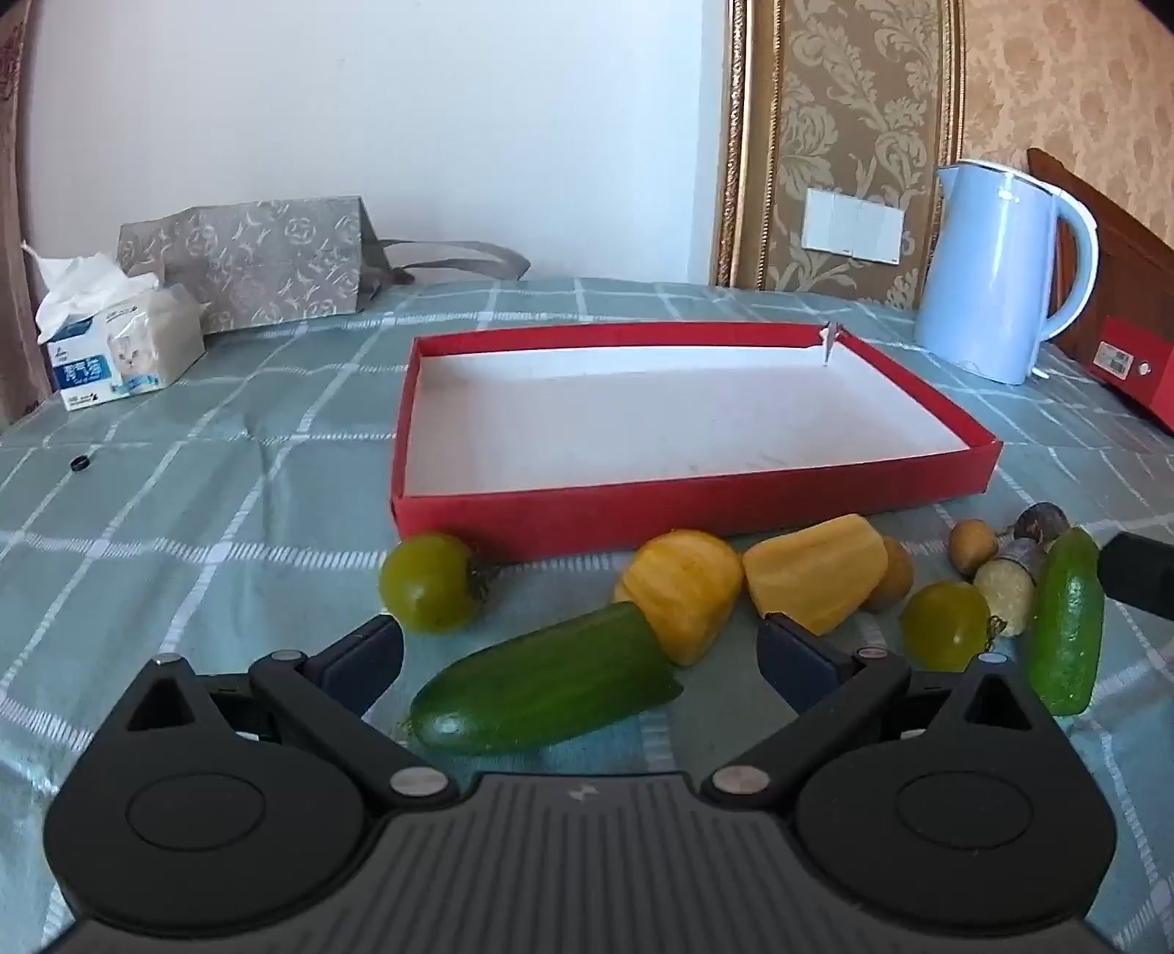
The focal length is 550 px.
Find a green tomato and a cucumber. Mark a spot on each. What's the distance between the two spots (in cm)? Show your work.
Green tomato: at (430, 581), depth ~ 16.6 cm
Cucumber: at (564, 680), depth ~ 13.6 cm
Difference in the image plane ~ 4.8 cm
Depth difference = 16.6 - 13.6 = 3.0 cm
Straight-line distance = sqrt(difference in the image plane**2 + depth difference**2) = sqrt(4.8**2 + 3.0**2) = 5.7 cm
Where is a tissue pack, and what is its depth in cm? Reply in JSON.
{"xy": [136, 346], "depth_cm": 32.6}
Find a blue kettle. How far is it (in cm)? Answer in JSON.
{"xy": [984, 319], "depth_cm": 43.9}
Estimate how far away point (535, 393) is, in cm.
33.6
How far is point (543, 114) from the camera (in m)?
0.638
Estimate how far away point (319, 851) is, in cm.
4.4
